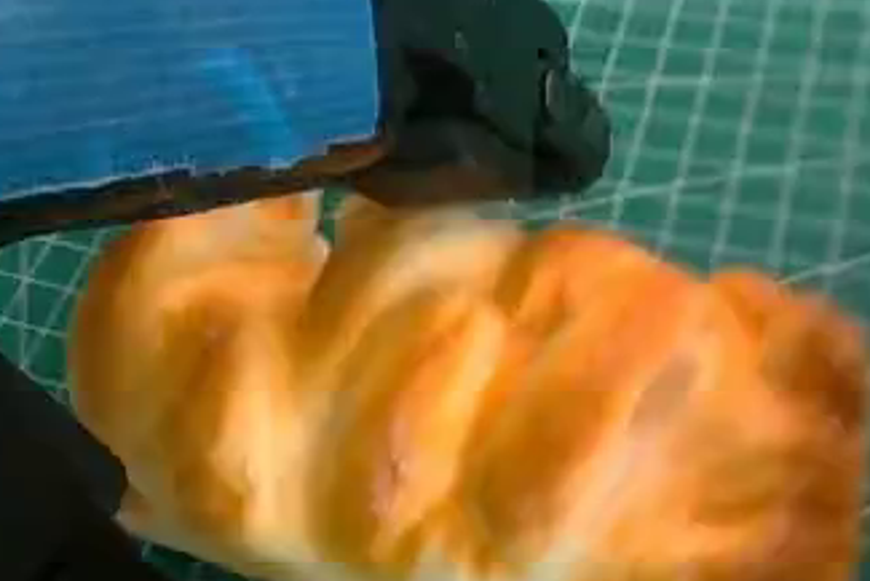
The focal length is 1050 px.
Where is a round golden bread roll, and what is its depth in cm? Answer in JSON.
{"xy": [563, 445], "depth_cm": 13.0}
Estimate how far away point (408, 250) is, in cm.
14.9
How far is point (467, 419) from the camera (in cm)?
13.6
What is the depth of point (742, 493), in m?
0.129
